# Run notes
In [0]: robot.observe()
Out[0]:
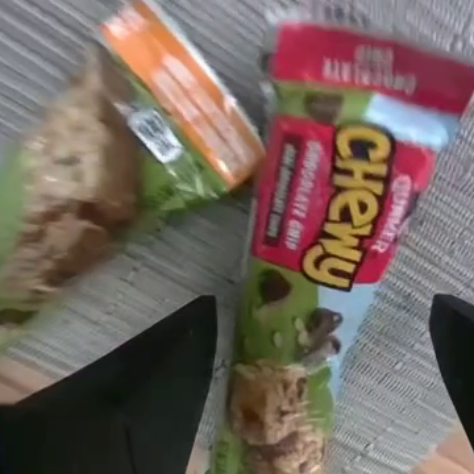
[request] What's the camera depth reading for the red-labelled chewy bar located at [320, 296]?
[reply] 3.6 inches.
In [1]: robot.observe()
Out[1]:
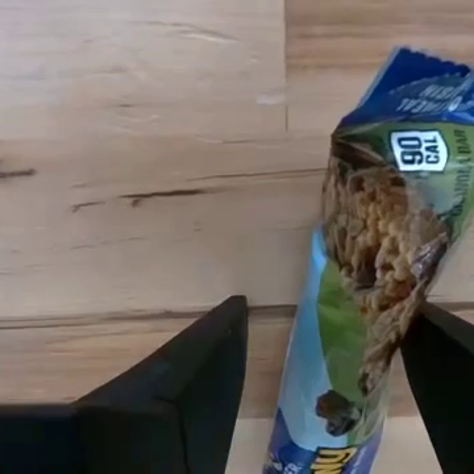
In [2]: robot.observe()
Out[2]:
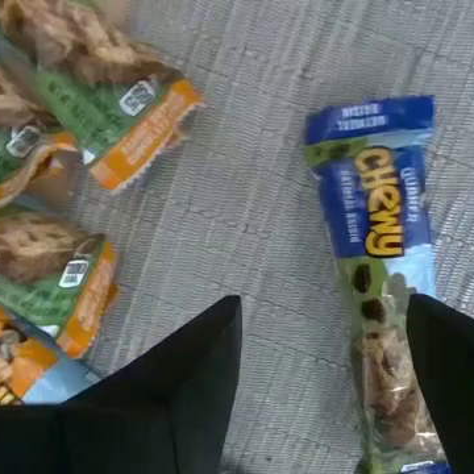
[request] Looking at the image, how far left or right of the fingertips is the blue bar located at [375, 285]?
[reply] Right 0.7 inches.
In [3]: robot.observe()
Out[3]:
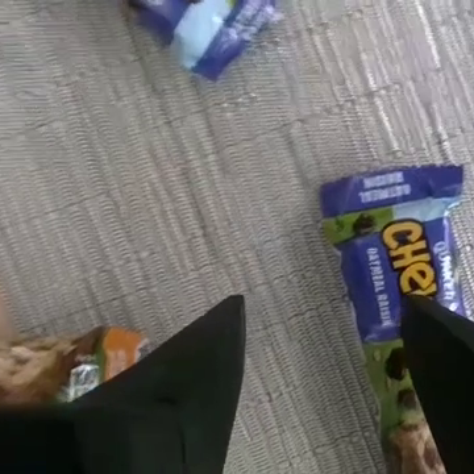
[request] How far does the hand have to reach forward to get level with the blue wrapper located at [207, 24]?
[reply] 1.6 inches.
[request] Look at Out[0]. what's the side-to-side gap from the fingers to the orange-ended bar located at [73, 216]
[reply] Left 2.2 inches.
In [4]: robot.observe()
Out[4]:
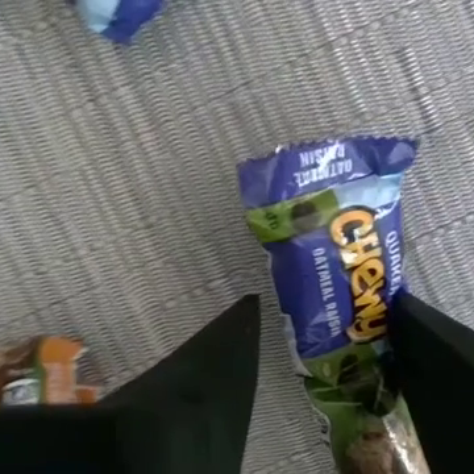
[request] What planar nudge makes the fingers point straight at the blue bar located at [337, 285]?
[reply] Right 0.0 inches / up 0.6 inches.
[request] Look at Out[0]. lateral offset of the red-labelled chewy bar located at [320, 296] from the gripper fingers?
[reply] Left 0.1 inches.
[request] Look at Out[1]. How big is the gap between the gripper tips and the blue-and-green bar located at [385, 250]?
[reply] 1.5 inches.
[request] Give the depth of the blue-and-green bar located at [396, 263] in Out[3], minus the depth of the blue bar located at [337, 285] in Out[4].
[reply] 1.5 inches.
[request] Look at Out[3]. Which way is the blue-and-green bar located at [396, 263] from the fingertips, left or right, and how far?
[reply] Right 0.9 inches.
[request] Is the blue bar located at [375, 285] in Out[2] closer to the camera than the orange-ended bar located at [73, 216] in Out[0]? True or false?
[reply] False.
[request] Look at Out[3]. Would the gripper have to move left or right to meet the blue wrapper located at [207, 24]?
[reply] Left.
